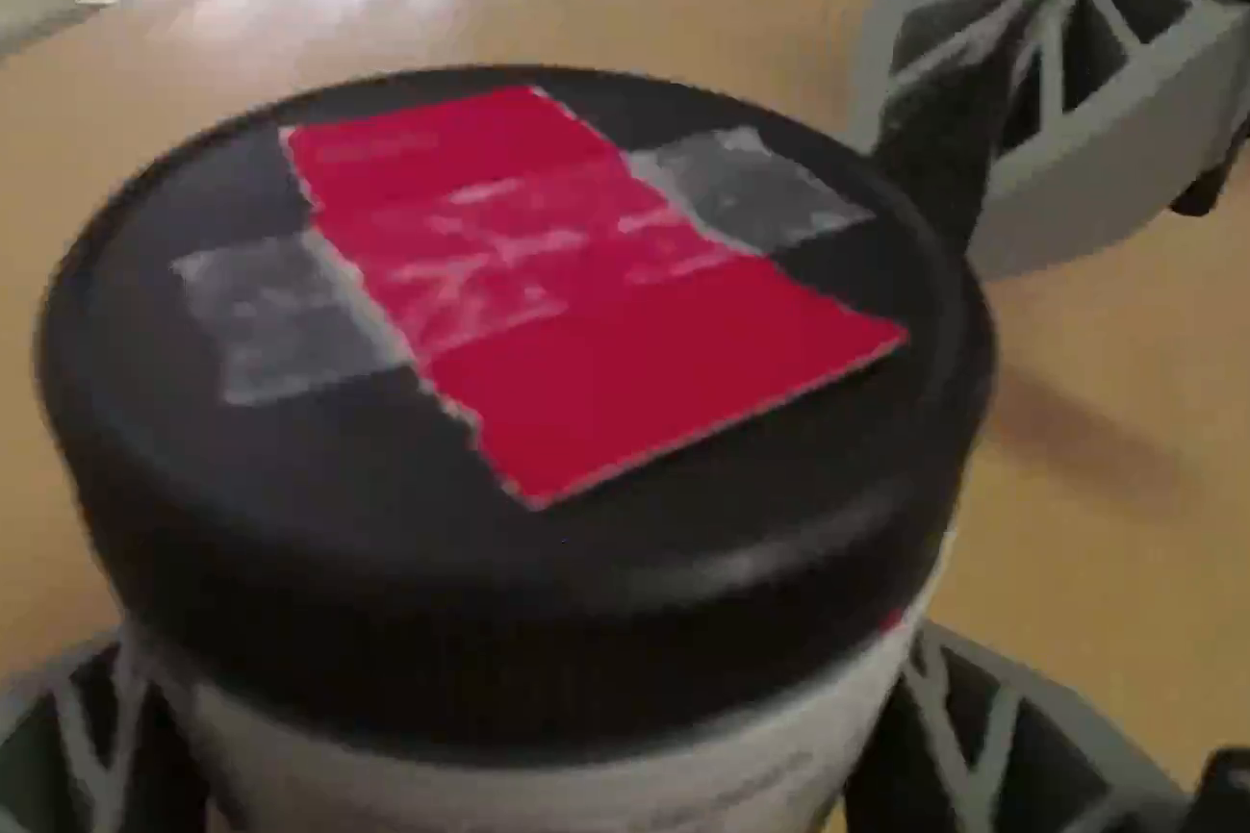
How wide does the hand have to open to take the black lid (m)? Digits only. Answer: 0.062
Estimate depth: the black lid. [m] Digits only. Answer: 0.051
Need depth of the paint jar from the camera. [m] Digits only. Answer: 0.059
